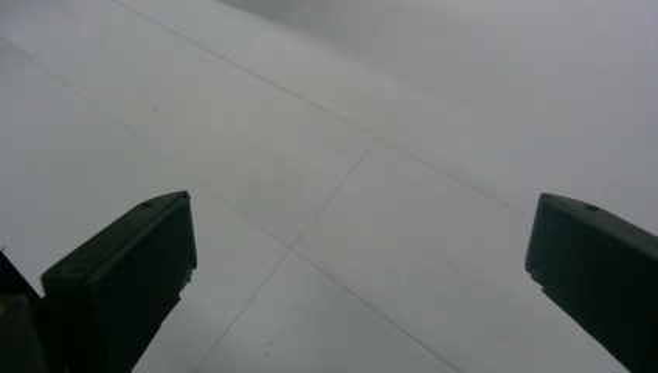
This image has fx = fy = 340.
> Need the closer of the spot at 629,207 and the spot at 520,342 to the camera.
the spot at 520,342
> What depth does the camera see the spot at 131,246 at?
0.065 meters
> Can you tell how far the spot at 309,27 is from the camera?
0.282 meters
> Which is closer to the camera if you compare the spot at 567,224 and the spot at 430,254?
the spot at 567,224
